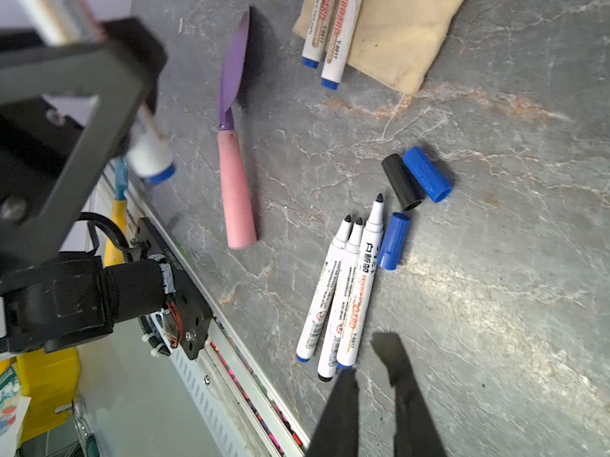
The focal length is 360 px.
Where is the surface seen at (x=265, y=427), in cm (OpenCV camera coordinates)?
(-3.3, 17.9, 39.0)

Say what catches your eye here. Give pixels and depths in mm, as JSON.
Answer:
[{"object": "pink handle", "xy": [237, 190], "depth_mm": 341}]

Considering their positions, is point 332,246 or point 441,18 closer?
point 441,18

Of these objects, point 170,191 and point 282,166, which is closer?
point 282,166

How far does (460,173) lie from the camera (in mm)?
198

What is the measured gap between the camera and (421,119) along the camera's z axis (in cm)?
21.4

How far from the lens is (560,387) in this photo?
173mm

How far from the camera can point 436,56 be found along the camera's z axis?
0.200m

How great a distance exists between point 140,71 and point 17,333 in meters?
0.347

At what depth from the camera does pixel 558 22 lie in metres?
0.149

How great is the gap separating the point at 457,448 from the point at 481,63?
0.714 feet

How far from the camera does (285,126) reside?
314 mm

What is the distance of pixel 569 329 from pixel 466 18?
6.57 inches

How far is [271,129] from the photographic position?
32.9cm

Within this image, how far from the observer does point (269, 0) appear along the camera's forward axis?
31.4 centimetres

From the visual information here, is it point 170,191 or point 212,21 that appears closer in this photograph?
point 212,21

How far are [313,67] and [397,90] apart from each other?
8.1cm

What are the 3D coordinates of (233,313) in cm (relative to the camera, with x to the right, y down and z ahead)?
(-6.8, 8.0, 40.6)
